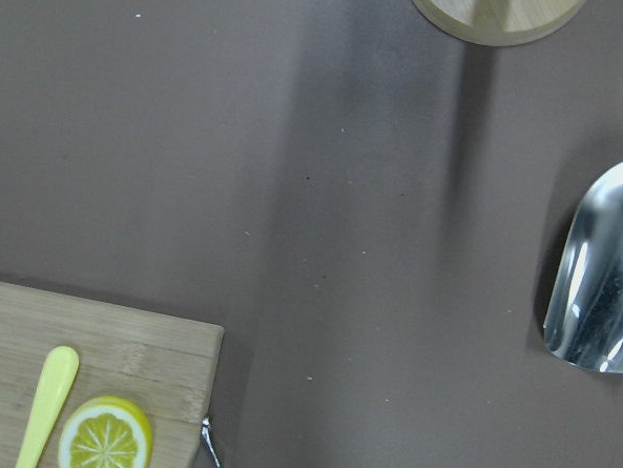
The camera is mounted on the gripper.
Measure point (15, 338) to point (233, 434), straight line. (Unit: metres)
0.166
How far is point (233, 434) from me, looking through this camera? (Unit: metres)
0.341
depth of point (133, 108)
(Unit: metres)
0.371
